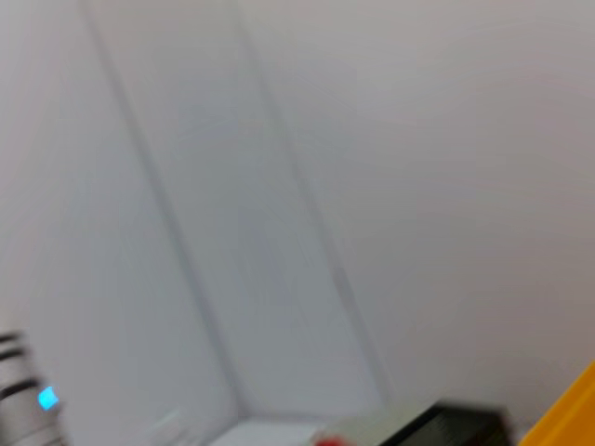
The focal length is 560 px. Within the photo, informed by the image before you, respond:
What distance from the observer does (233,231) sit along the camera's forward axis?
90.0cm

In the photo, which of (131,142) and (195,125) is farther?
(131,142)

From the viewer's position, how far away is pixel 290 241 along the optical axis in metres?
0.79

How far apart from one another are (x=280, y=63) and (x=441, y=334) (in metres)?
0.37

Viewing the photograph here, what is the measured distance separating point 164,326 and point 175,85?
0.41 m

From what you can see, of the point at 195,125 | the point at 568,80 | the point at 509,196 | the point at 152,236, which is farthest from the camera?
the point at 152,236

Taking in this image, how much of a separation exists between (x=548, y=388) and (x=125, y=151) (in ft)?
2.56

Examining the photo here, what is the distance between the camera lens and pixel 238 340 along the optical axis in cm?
100.4

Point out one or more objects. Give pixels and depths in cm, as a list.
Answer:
- pen holder (437, 426): 44.0 cm

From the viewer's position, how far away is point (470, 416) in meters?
0.42

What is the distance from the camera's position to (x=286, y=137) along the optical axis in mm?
723

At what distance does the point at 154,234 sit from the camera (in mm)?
1016

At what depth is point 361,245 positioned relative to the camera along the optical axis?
67.9 cm

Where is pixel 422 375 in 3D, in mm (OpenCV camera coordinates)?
(140, 178, 665)

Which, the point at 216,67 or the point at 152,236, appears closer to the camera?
the point at 216,67

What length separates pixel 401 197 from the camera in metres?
0.61

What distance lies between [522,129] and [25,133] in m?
0.78

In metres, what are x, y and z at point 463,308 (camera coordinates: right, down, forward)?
(0.166, 0.088, 0.587)
